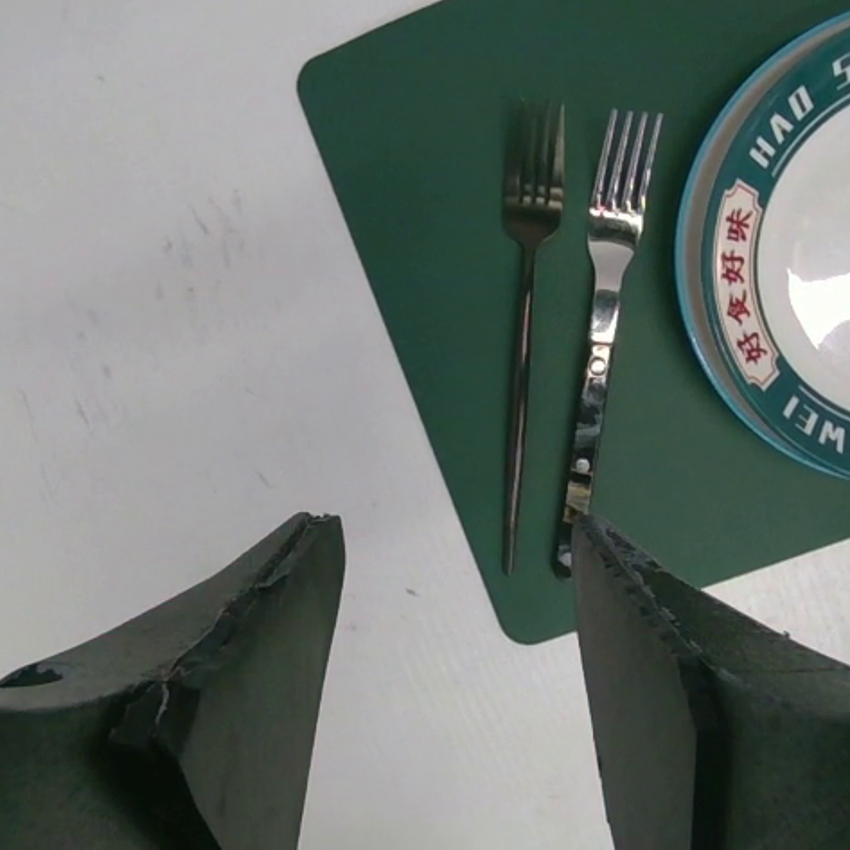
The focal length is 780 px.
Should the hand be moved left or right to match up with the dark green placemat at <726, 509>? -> Right.
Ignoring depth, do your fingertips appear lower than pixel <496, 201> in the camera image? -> Yes.
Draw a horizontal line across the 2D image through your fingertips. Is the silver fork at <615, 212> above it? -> Yes.
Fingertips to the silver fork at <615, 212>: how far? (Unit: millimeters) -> 250 mm.
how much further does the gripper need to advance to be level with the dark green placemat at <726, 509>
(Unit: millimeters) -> 129 mm.
